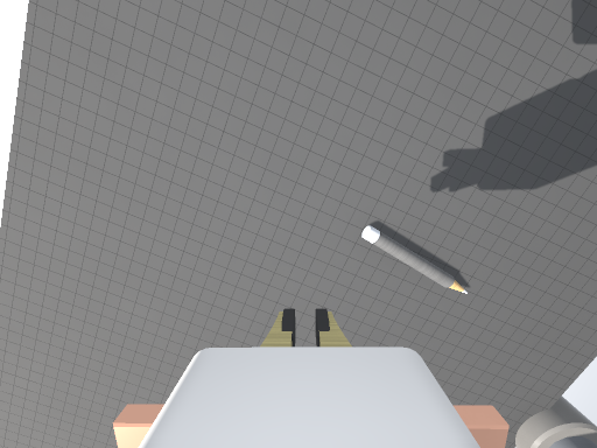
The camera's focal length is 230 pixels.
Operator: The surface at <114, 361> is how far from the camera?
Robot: about 274 millimetres
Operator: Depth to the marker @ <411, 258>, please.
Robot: about 223 millimetres
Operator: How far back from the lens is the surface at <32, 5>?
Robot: about 191 millimetres
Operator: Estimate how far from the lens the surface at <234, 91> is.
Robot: about 204 millimetres
